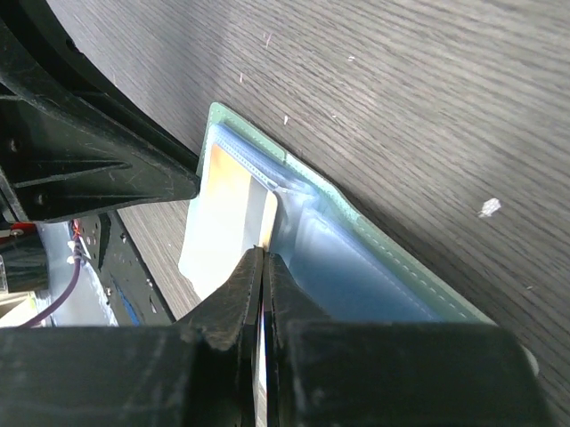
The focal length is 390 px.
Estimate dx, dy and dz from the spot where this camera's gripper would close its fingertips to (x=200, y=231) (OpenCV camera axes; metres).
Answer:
(-0.035, -0.008, 0.050)

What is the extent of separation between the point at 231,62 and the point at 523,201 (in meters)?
0.130

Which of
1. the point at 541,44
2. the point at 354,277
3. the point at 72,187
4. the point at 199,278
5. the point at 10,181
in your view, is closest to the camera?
the point at 541,44

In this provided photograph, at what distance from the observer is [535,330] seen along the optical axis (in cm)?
9.4

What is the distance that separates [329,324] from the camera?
0.034m

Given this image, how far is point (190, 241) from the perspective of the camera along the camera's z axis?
0.213 meters

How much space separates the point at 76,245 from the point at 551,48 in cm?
49.8

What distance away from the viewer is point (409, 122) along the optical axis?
11.1cm

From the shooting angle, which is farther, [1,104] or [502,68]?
[1,104]

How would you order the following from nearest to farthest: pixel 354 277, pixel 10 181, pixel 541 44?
pixel 541 44
pixel 354 277
pixel 10 181

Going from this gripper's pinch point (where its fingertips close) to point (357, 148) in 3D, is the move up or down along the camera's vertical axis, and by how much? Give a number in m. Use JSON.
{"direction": "up", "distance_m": 0.039}

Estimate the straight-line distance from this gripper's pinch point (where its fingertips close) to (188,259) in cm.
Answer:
8.7

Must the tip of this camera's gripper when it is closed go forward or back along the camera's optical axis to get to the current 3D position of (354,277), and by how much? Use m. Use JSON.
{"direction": "back", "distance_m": 0.024}

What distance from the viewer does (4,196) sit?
0.160 m

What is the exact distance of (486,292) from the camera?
0.101 metres

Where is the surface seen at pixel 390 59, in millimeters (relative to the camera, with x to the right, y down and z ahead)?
(30, -45, 113)

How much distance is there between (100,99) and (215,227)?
0.078 metres

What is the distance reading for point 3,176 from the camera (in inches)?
5.95

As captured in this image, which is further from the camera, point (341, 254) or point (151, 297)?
point (151, 297)

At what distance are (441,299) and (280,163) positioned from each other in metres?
0.077

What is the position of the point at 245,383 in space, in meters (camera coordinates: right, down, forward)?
(-0.007, 0.028, 0.062)

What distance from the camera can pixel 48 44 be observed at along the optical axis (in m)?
0.154

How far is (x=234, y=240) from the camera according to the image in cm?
17.3

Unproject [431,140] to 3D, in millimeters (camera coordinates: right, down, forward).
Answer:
(40, -20, 107)

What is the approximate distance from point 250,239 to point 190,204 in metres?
0.060

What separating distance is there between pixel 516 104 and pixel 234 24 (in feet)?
0.395

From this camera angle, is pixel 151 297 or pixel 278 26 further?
pixel 151 297
